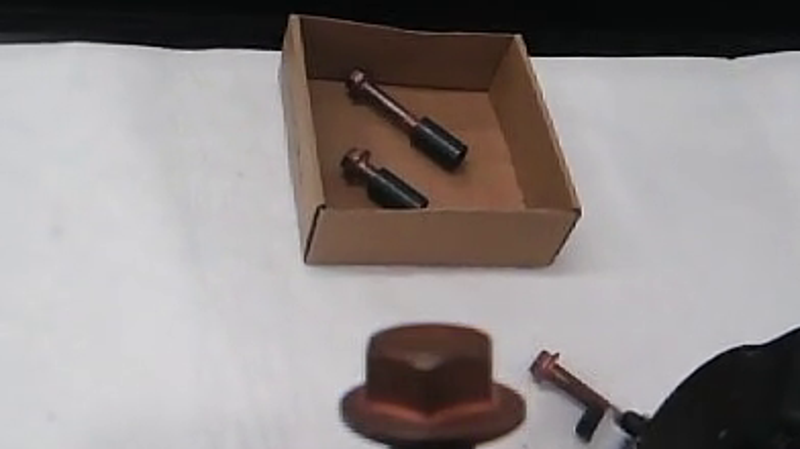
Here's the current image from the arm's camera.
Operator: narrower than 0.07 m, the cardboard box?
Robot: No.
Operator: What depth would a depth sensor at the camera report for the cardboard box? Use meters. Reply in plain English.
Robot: Around 0.638 m.
